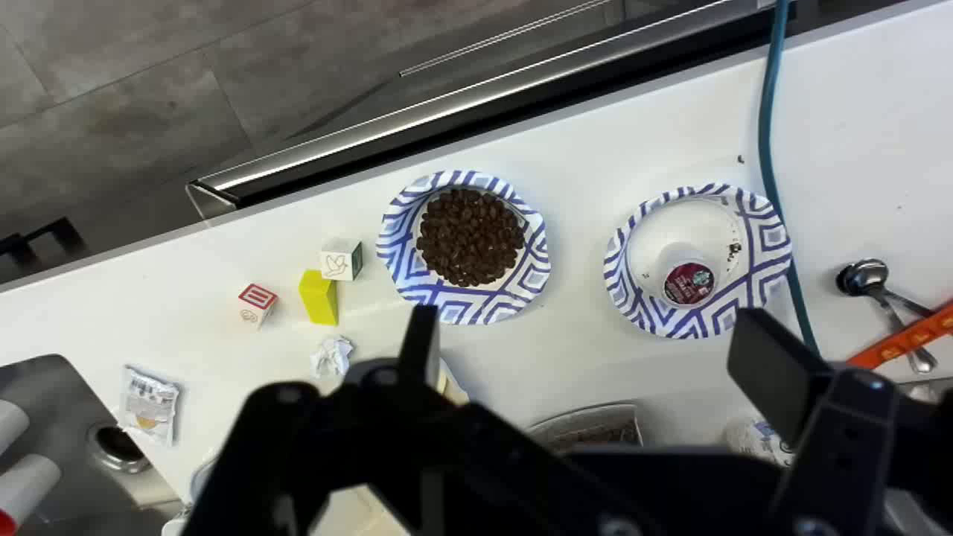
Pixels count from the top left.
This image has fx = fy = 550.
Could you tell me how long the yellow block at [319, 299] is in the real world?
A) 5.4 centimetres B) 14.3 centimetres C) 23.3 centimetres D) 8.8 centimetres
A
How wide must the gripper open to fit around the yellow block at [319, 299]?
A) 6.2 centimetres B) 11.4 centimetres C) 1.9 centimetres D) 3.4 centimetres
D
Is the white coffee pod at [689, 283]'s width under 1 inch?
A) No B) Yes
A
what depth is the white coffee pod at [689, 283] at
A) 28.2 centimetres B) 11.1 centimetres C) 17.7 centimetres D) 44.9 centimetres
D
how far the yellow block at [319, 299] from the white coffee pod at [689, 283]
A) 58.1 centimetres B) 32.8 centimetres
B
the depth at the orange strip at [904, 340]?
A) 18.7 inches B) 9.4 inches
A
